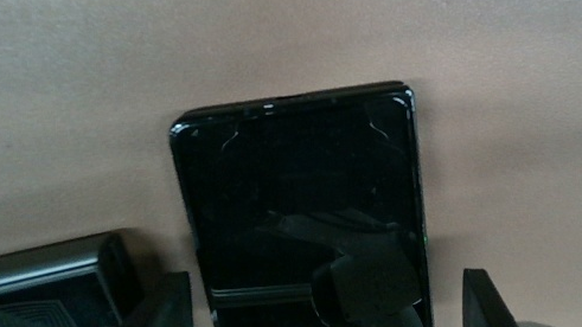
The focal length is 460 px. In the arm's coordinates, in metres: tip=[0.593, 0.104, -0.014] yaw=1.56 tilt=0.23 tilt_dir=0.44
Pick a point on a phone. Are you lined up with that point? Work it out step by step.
Phone: pixel (300, 186)
Where the gripper would land: (329, 279)
Offset right in the image ~ -0.007 m
Offset up in the image ~ 0.045 m
Image right, in the arm's axes = (cos(yaw), sin(yaw)) = (cos(1.56), sin(1.56)) = (0.011, 1.000)
Image up, in the arm's axes = (-sin(yaw), cos(yaw)) = (-1.000, 0.011)
Move = offset right * image right + offset up * image up = -0.007 * (0.011, 1.000) + 0.045 * (-1.000, 0.011) = (-0.045, -0.007) m
Target = tip + move = (0.593, 0.104) + (-0.045, -0.007) = (0.548, 0.097) m
Length of the move = sqrt((-0.045)**2 + (-0.007)**2) = 0.046 m
Lined up (within 0.02 m)? 0.046 >= 0.02, so no
